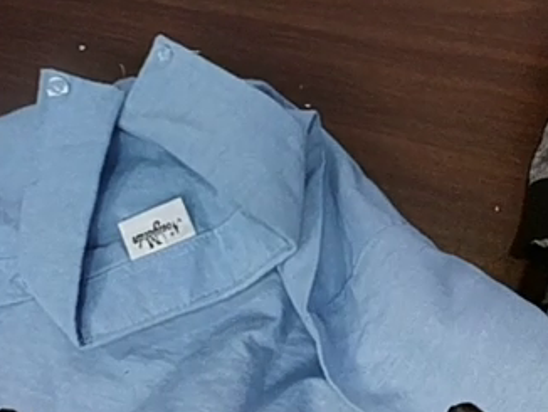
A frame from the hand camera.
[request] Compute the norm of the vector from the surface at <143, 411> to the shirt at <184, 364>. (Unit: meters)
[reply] 0.029
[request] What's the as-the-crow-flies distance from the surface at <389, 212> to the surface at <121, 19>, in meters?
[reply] 0.201
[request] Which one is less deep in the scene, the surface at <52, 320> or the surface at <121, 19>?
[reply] surface at <52, 320>
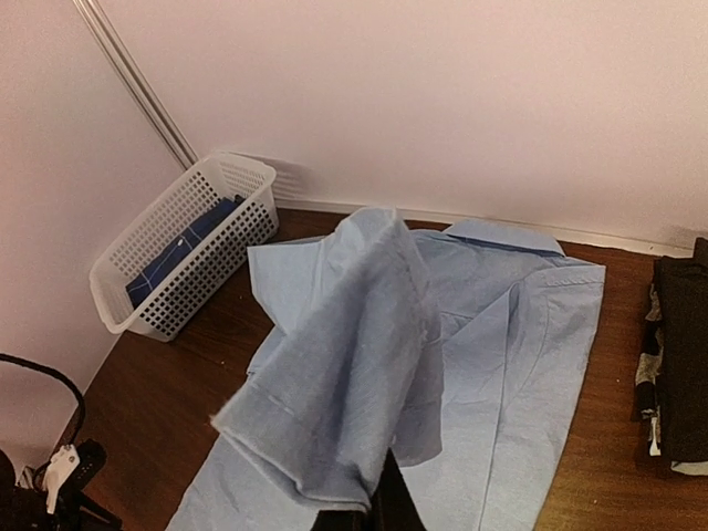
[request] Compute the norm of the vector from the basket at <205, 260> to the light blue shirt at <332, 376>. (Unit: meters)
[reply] 0.485
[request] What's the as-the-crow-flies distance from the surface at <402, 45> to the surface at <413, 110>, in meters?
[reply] 0.085
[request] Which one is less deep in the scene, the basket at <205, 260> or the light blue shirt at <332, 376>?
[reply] light blue shirt
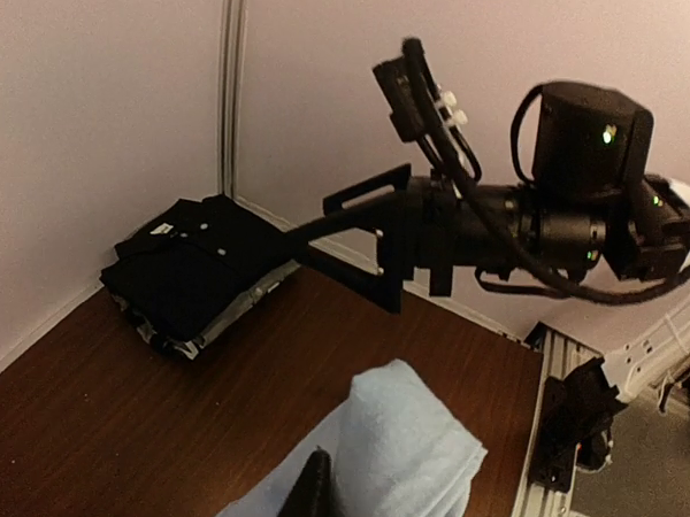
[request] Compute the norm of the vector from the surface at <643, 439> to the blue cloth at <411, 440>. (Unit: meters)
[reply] 0.698
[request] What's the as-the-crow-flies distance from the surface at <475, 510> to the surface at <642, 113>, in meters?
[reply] 0.458
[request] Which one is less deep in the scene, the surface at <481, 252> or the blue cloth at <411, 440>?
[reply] blue cloth at <411, 440>
